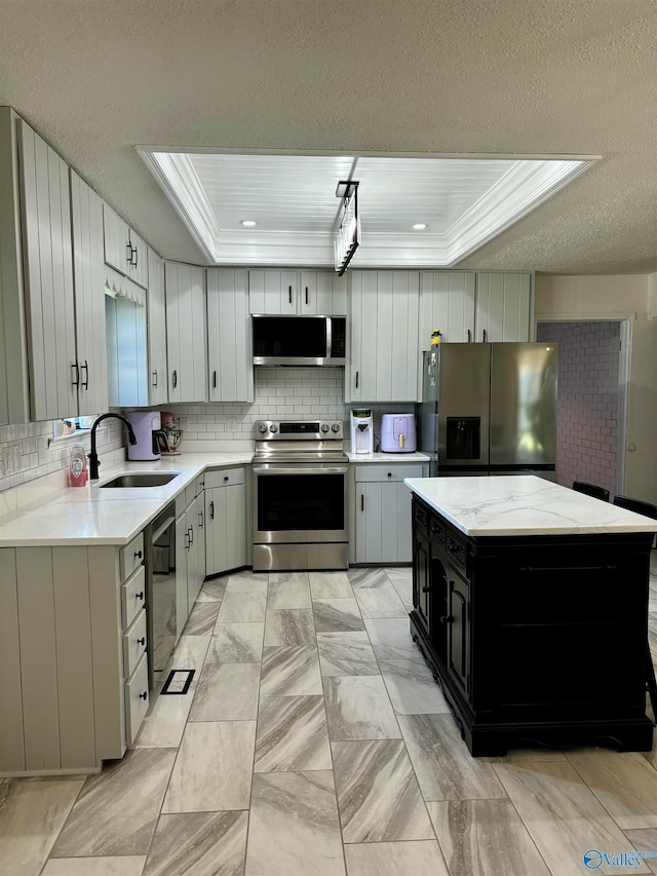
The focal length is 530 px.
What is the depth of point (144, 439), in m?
3.926
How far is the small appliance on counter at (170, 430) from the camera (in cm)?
440.0
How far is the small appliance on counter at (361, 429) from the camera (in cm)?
444.5
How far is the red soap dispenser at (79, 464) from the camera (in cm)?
287.7
